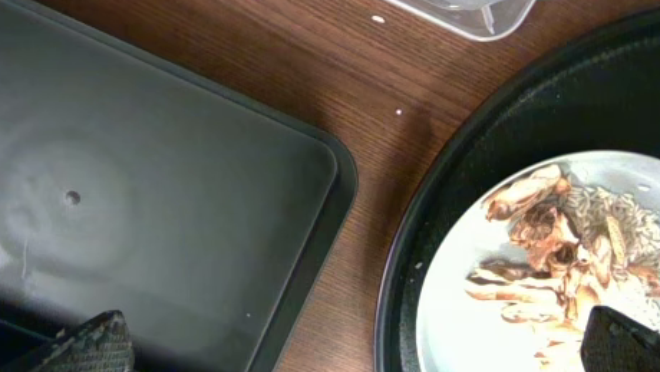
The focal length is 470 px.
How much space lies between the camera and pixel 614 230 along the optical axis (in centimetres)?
24.3

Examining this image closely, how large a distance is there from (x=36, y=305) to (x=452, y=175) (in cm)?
24.5

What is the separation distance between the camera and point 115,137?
257mm

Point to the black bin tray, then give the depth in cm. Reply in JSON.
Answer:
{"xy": [118, 198], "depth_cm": 26.3}

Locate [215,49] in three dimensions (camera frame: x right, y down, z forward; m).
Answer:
(-0.060, -0.072, 0.248)

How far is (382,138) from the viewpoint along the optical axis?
25.2 centimetres

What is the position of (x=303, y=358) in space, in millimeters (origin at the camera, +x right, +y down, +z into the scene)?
(-15, 101, 278)

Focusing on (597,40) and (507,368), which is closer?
(597,40)

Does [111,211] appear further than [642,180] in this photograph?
Yes

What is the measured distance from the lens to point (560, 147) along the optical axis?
0.800ft

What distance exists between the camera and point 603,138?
0.793 ft

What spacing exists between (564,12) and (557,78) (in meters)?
0.04

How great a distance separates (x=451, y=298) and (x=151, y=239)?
0.17 metres

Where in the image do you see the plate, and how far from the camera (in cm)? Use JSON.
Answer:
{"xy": [475, 328], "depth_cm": 25.9}

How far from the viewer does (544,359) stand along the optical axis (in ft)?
0.87

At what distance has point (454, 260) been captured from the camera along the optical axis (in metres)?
0.25

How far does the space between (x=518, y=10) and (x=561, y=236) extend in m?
0.12

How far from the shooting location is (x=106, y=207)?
0.26 m
